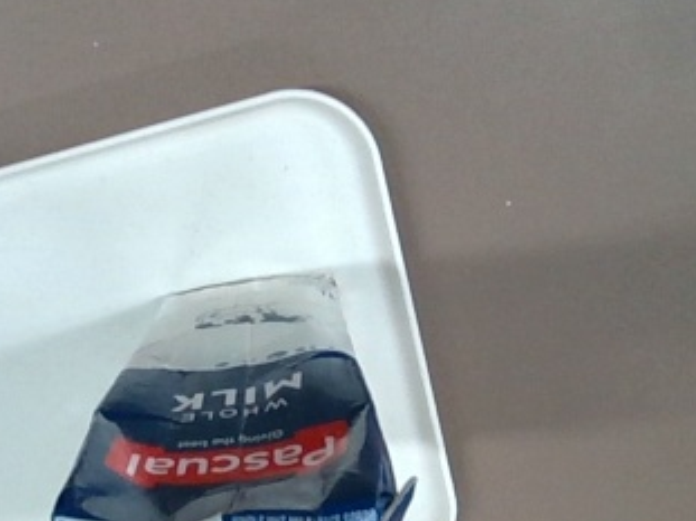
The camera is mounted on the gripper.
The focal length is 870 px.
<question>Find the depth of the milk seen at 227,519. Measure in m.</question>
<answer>0.157 meters</answer>
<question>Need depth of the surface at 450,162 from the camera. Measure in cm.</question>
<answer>34.8 centimeters</answer>
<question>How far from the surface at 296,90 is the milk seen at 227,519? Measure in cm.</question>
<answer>20.8 centimeters</answer>
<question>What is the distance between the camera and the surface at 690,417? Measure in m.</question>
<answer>0.383 meters</answer>
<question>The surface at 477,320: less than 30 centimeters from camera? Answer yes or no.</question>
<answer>no</answer>
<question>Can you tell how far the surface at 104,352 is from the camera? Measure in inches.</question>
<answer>14.0 inches</answer>
